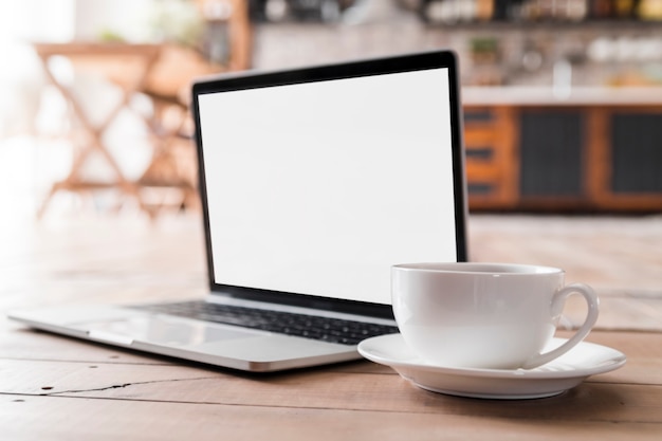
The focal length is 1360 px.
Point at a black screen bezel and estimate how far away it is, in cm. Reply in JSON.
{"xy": [323, 76], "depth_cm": 105.9}
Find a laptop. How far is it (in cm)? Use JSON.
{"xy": [305, 213], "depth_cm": 107.6}
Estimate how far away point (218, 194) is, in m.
1.162
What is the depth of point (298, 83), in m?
1.078
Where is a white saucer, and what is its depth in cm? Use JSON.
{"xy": [494, 379], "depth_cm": 81.1}
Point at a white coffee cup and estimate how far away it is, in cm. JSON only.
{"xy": [484, 313], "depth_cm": 81.9}
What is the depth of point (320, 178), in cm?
106.3
